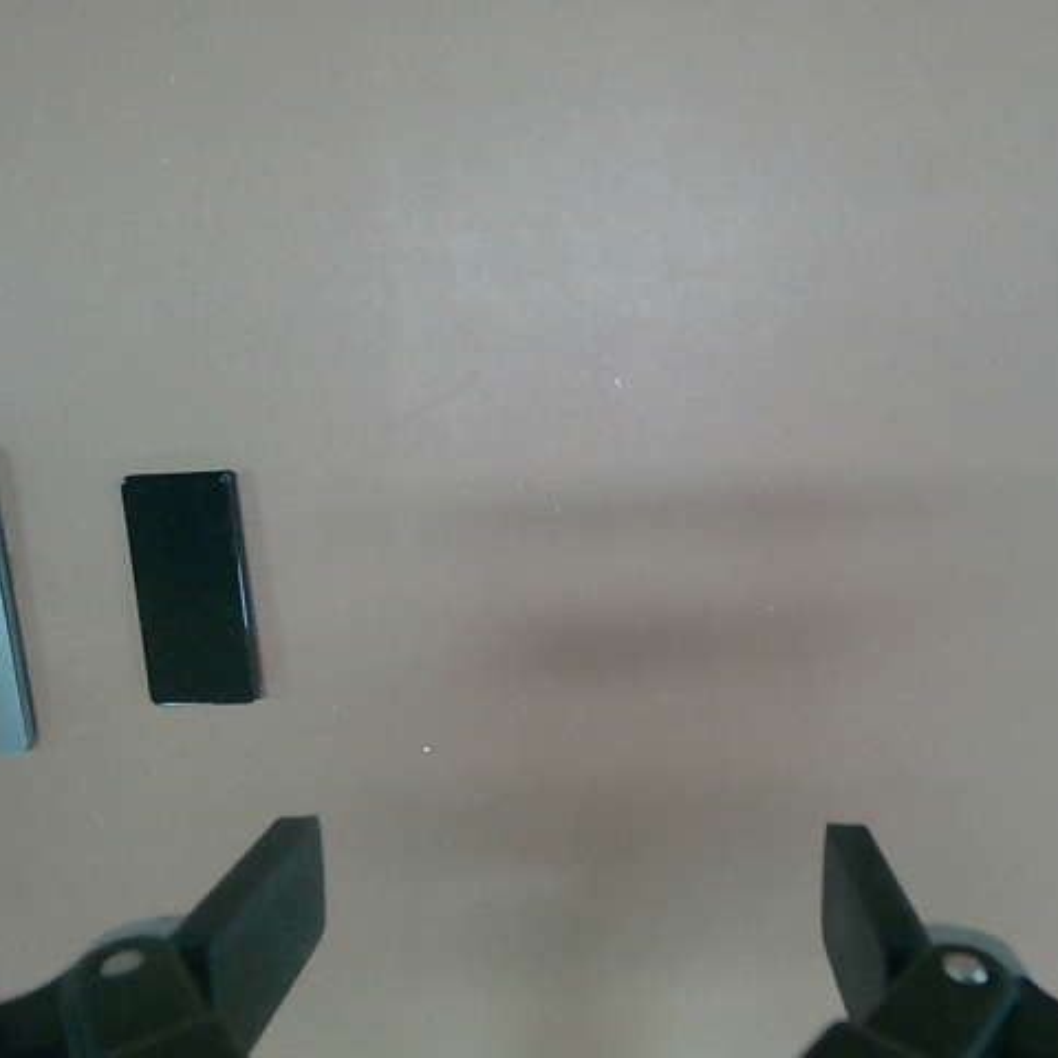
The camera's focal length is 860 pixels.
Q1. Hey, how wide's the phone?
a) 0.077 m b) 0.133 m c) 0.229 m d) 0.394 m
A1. a

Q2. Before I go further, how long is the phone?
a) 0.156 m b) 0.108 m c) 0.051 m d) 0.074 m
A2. a

